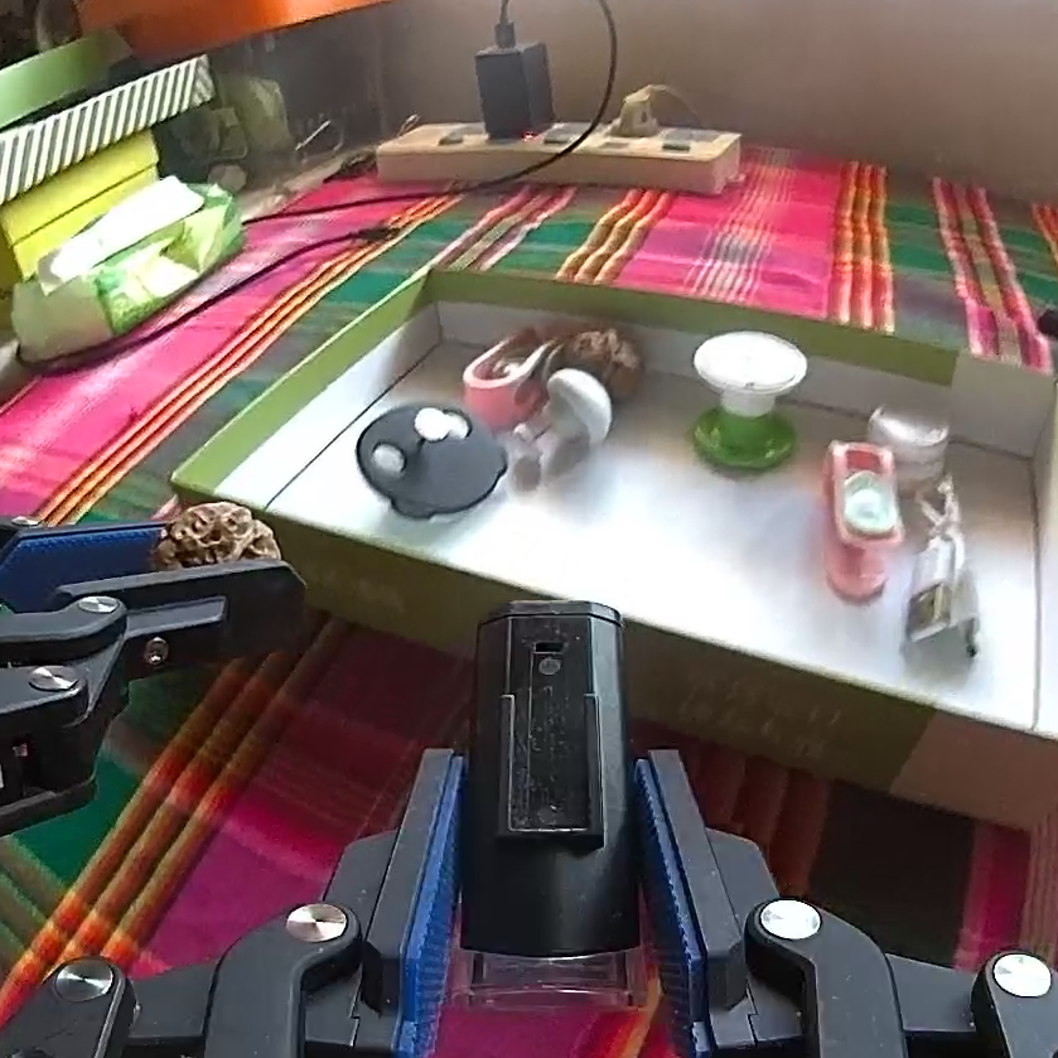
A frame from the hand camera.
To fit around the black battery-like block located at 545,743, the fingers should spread 2 cm.
